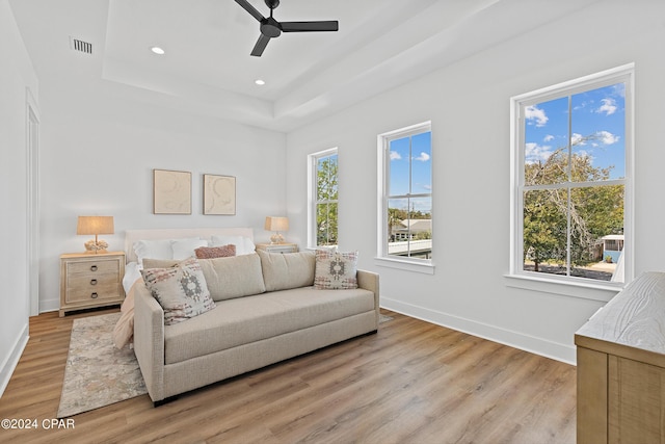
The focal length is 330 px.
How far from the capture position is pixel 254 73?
4289mm

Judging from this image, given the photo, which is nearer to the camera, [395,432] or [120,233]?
[395,432]

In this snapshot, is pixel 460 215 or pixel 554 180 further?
pixel 460 215

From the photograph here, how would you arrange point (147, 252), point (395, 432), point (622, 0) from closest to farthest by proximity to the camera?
point (395, 432), point (622, 0), point (147, 252)

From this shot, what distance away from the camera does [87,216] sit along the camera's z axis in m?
4.06

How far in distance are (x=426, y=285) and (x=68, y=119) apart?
4881 millimetres

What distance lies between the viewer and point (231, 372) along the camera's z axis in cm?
232

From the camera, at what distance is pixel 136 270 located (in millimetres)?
3979

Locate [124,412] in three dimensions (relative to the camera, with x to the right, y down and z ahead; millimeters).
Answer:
(-1241, 1133, 1964)

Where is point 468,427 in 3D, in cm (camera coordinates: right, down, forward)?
(76, 115, 184)

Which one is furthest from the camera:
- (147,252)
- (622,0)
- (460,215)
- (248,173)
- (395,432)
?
(248,173)

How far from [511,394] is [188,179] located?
4781 mm

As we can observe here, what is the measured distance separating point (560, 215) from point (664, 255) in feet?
2.39

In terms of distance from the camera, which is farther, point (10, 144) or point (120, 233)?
point (120, 233)

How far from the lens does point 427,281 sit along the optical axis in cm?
373

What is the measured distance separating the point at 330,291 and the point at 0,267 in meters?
2.50

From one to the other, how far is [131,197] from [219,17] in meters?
2.82

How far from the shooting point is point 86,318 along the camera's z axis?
371 cm

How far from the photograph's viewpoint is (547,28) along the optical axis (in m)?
2.73

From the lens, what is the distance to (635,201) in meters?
2.34

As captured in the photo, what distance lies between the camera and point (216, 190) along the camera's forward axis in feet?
17.4

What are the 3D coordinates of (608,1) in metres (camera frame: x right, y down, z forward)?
(2.02, -1.61, 2.42)

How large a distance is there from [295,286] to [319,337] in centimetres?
68
